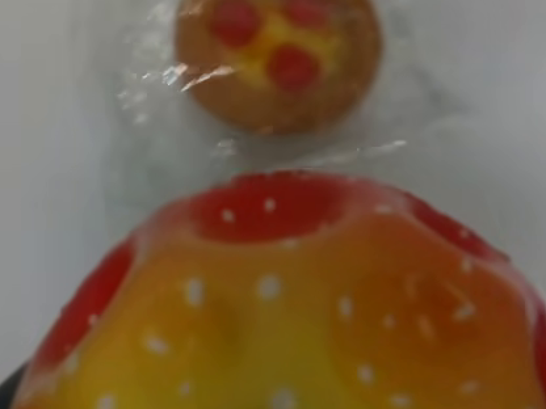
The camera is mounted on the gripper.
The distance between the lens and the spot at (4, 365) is 9.9 inches.
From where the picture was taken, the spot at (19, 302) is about 10.2 inches away.
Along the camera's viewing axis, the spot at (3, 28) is 11.8 inches out.
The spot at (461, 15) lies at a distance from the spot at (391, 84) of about 1.6 inches.
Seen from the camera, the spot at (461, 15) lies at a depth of 12.0 inches.
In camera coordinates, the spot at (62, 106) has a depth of 11.3 inches.
